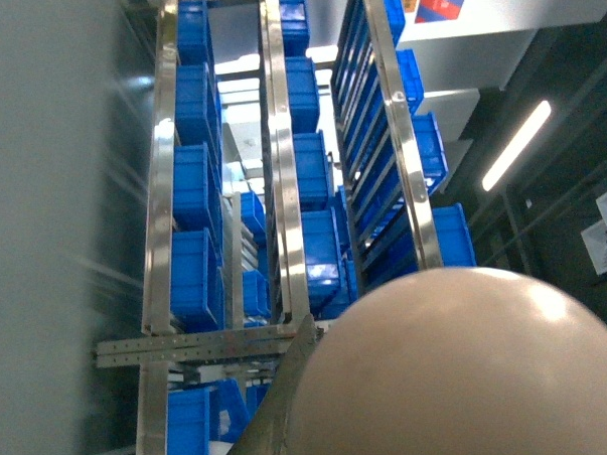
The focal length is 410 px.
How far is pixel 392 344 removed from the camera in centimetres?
7.7

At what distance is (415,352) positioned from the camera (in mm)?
75

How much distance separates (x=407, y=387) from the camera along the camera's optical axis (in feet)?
0.234

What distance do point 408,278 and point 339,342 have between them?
0.068 ft

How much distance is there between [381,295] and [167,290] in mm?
1630

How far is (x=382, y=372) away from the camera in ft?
0.245

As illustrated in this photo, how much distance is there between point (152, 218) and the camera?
1.709 metres

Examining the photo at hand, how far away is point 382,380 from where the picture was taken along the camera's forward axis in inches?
2.91

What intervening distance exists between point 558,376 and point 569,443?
0.010m

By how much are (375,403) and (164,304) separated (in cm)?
163.2

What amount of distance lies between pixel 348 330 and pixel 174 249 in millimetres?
1710

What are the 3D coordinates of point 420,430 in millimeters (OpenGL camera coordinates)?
(20, -34, -67)

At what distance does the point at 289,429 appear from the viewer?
8.5 cm

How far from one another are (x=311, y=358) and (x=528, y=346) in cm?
4.4

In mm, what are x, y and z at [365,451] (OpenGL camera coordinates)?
(11, -39, -70)

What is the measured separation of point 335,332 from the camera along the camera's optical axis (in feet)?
0.290

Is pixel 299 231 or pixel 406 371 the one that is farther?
pixel 299 231

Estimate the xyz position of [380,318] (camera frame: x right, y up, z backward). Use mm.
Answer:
(16, -19, -82)

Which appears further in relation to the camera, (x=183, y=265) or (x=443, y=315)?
(x=183, y=265)

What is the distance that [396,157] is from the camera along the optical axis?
177.7 centimetres

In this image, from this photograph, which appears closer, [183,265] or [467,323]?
[467,323]
